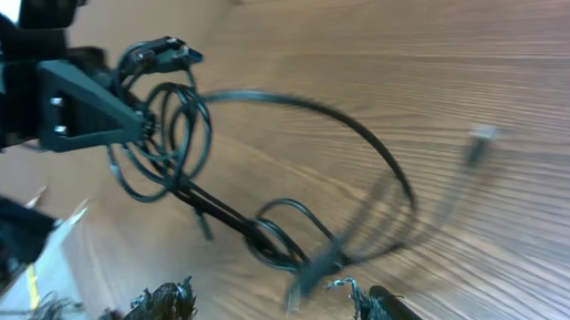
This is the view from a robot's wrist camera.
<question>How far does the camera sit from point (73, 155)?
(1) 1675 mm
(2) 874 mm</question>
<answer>(2) 874 mm</answer>
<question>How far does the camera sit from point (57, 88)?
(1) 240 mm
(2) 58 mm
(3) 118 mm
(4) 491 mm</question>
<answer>(1) 240 mm</answer>
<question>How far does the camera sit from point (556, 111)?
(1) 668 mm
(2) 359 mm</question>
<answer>(2) 359 mm</answer>
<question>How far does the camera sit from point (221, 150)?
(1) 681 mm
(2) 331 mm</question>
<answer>(1) 681 mm</answer>
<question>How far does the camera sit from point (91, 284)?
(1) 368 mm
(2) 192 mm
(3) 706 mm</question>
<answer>(3) 706 mm</answer>
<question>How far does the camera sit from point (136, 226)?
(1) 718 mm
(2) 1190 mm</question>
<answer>(1) 718 mm</answer>
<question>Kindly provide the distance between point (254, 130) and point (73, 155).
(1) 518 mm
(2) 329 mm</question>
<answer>(1) 518 mm</answer>
